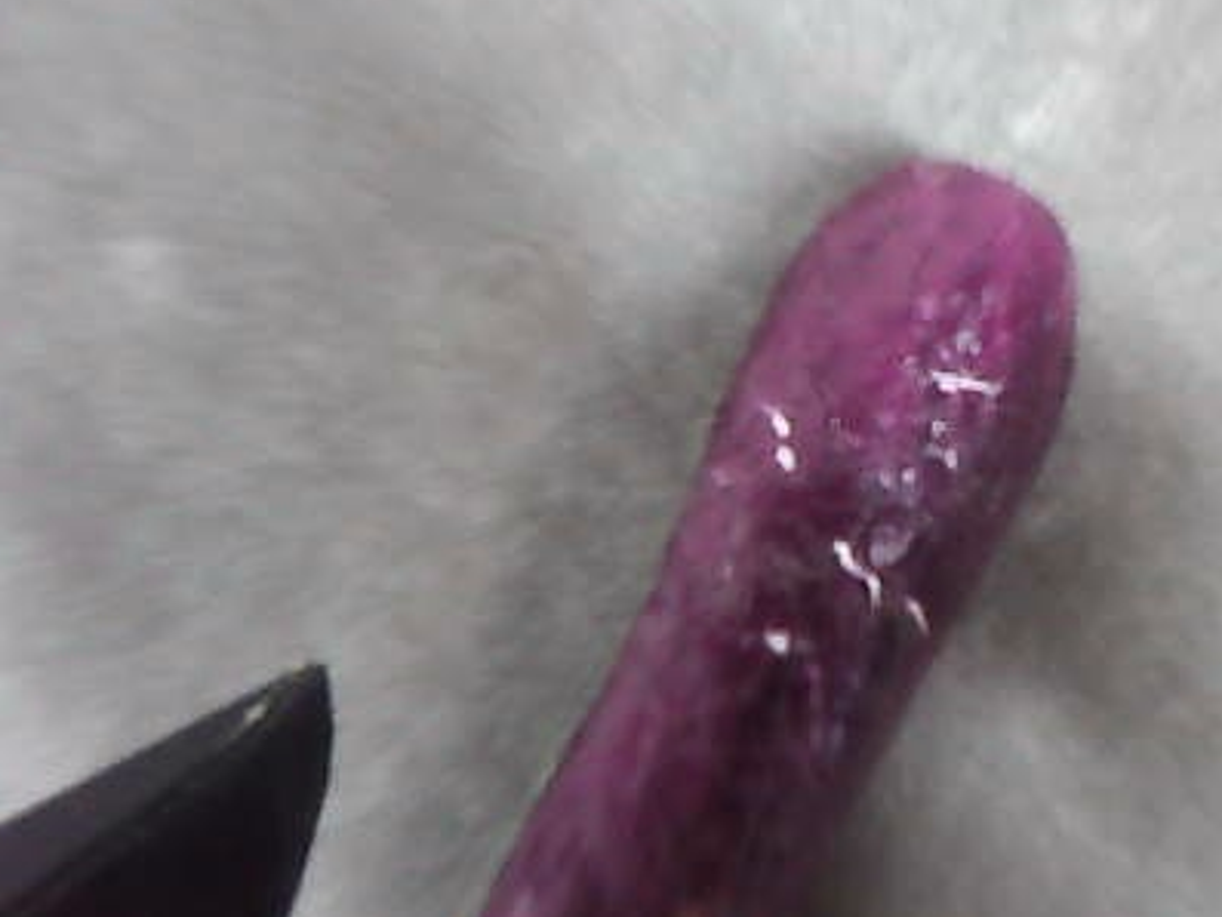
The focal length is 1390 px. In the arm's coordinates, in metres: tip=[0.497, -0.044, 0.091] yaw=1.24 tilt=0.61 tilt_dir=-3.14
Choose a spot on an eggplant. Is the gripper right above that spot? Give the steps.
Eggplant: pixel (832, 638)
Going straight down, the gripper lands at: (885, 706)
Gap right in the picture ≈ -0.005 m
Gap up in the picture ≈ 0.009 m
Picture right, in the arm's axes = (cos(yaw), sin(yaw)) = (cos(1.24), sin(1.24)) = (0.325, 0.946)
Picture up, in the arm's axes = (-sin(yaw), cos(yaw)) = (-0.946, 0.325)
Move = gap right * picture right + gap up * picture up = -0.005 * (0.325, 0.946) + 0.009 * (-0.946, 0.325) = (-0.010, -0.002) m
Goal = tip + move = (0.497, -0.044) + (-0.010, -0.002) = (0.487, -0.046) m
Distance to move = sqrt((-0.010)^2 + (-0.002)^2) = 0.010 m
Lined up (within 0.02 m)? 0.010 < 0.02, so yes
